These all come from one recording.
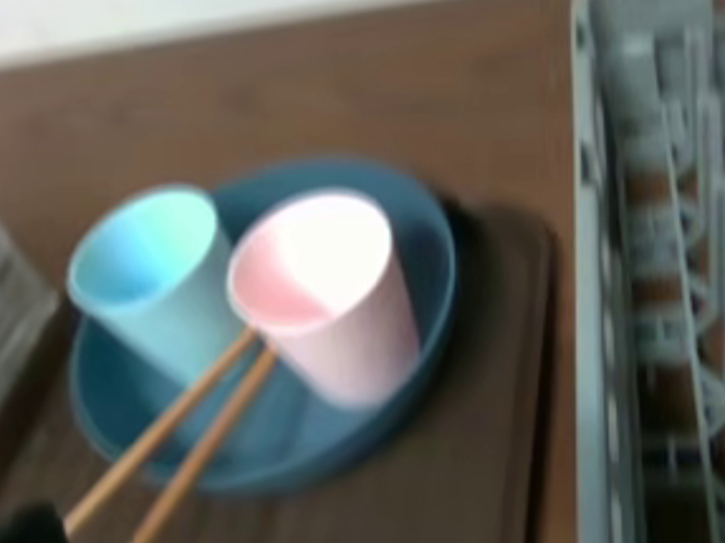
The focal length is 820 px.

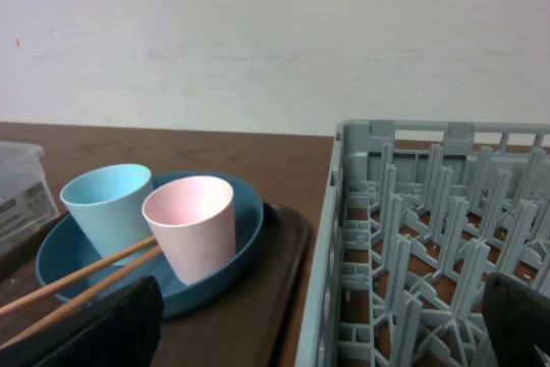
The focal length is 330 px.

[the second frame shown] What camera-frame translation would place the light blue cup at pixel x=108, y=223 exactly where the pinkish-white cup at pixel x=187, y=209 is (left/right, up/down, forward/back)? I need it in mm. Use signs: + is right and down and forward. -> 61, -11, 25
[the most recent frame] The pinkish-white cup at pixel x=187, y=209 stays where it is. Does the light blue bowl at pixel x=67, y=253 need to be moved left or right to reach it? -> right
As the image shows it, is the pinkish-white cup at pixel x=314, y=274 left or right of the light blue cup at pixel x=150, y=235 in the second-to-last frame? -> right
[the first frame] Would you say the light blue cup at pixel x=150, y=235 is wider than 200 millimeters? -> no
